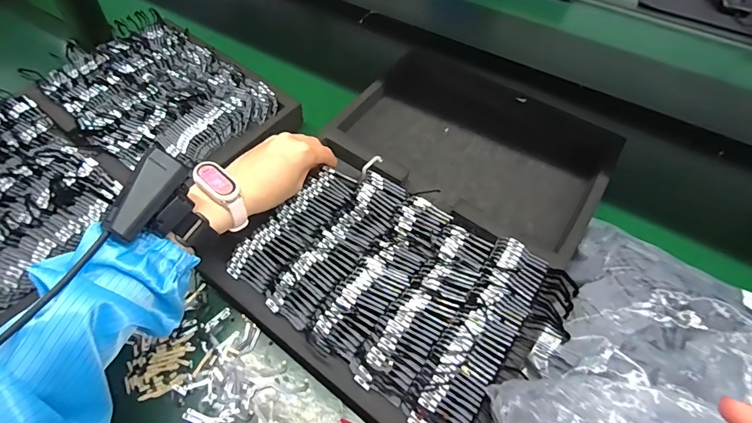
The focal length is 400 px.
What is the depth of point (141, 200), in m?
0.28
